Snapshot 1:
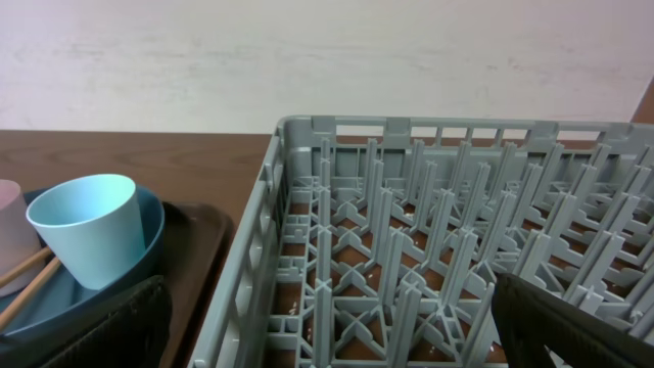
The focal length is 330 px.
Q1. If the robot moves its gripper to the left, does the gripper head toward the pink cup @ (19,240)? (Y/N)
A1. Y.

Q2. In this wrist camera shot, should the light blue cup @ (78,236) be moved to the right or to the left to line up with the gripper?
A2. Right.

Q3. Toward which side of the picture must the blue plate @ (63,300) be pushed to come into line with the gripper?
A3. Right.

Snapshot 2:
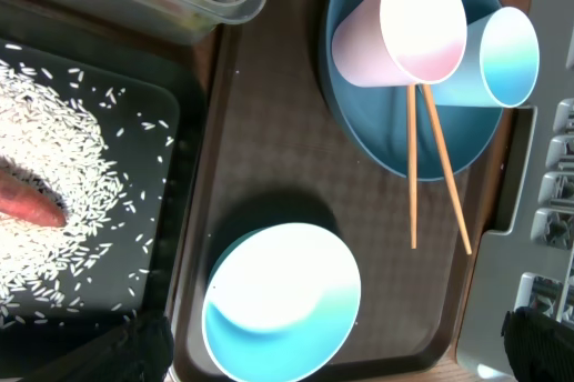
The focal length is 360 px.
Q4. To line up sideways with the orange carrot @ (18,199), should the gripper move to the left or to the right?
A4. Left.

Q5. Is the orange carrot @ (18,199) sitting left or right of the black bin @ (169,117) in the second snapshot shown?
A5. Left.

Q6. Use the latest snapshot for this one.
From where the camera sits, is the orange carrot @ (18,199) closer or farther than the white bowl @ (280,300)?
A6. Closer.

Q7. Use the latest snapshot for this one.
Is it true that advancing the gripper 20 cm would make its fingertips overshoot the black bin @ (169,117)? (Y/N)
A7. Y.

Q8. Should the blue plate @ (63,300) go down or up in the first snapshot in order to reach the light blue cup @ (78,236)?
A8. Up.

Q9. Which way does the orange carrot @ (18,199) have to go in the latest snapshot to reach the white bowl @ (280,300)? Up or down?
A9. Down.

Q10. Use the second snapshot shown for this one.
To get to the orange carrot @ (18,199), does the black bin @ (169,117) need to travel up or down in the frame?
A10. Down.

